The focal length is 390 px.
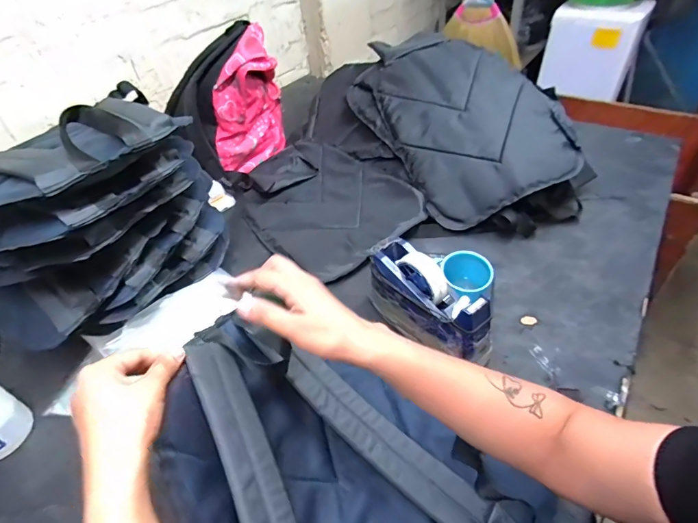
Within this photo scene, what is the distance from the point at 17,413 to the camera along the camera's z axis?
52.2 centimetres

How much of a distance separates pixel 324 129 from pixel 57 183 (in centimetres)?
67.8

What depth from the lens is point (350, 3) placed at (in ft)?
4.580

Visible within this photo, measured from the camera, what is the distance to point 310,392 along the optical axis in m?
0.450

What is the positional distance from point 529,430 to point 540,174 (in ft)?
1.730

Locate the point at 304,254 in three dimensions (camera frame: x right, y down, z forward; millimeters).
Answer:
(-84, -13, 734)

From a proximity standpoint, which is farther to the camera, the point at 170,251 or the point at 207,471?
the point at 170,251

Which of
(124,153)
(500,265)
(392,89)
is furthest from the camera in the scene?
(392,89)

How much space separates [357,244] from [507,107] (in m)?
0.396

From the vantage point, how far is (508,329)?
0.599 metres

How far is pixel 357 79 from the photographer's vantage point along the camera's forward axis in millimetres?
939

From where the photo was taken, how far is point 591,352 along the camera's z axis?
56.0cm

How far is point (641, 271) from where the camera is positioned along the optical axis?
2.225ft

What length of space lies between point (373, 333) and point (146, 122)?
368 millimetres

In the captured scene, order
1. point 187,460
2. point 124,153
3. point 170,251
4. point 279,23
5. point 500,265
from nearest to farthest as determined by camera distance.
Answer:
point 187,460, point 124,153, point 170,251, point 500,265, point 279,23

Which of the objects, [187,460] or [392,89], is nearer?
[187,460]

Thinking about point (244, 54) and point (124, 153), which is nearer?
point (124, 153)

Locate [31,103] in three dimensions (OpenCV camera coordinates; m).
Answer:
(-0.730, -0.364, 0.896)

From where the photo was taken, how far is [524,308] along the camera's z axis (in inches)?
24.60

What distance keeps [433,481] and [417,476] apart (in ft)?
0.062

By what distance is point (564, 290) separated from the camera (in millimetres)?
650

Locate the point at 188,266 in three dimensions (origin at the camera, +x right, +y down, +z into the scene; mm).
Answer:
(-246, 8, 596)

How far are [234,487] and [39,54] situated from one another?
104.5 centimetres
